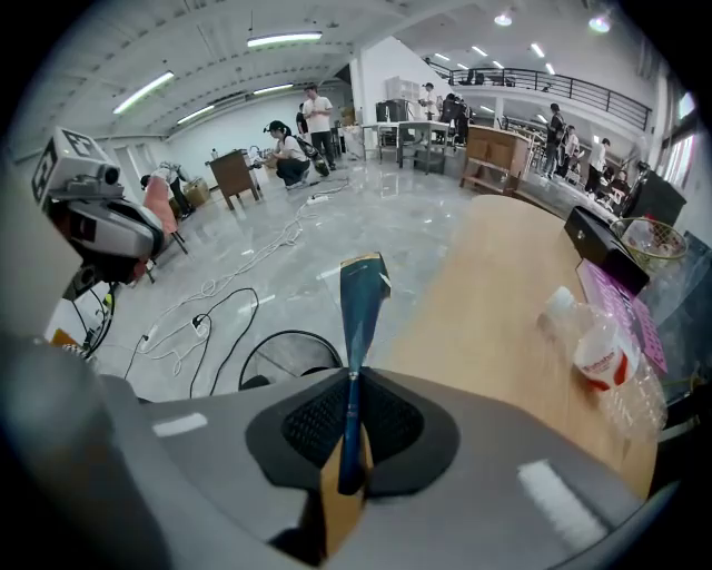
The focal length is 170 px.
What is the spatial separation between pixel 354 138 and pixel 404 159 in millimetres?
1448

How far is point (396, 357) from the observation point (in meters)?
0.142

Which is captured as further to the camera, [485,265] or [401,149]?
[401,149]

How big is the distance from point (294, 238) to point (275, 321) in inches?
27.08

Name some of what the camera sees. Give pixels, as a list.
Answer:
- wrapper (362,307)
- clear plastic bottle (601,345)

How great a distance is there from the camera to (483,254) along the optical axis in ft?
0.727

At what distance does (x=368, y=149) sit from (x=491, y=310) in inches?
172.89

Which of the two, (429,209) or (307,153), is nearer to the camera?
(429,209)

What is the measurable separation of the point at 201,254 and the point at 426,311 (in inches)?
75.37

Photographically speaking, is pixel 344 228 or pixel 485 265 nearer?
pixel 485 265

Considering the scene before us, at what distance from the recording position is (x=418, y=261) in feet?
2.910

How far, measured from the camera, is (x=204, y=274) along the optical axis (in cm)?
103.5

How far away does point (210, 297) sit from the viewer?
2.815 ft

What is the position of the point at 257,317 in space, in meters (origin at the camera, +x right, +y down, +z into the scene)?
(-0.473, 0.153, 0.740)

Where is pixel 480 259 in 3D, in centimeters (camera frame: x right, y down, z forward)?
(18.3, -3.8, 21.5)

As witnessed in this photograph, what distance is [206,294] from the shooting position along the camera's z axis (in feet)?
2.899

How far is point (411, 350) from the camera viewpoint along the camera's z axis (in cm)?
14.5

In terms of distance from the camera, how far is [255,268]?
3.256 ft
